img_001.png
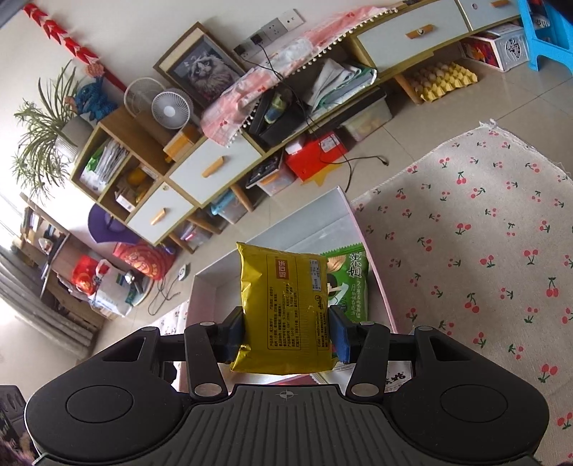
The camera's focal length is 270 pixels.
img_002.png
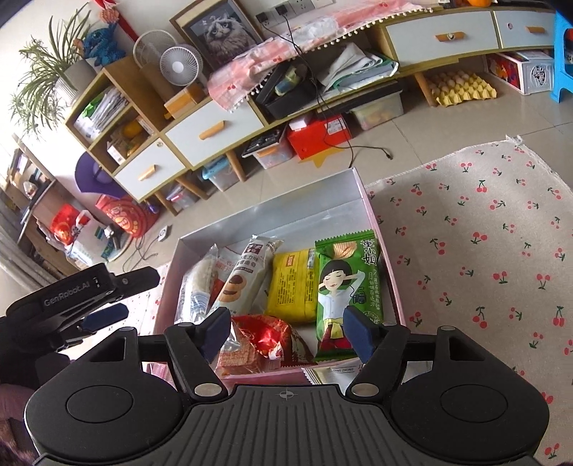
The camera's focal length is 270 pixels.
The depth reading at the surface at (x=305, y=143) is 96 centimetres.
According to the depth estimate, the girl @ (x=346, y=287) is 19 centimetres from the camera.
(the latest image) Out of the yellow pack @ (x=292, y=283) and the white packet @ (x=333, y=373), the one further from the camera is the yellow pack.
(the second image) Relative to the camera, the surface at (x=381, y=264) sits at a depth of 23 centimetres.
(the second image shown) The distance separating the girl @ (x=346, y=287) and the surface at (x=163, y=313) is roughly 21 centimetres.
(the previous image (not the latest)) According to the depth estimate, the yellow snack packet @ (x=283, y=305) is 12 centimetres from the camera.
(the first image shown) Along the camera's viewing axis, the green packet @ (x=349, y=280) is 22 centimetres out.
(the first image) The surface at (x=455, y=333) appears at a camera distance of 18 centimetres.
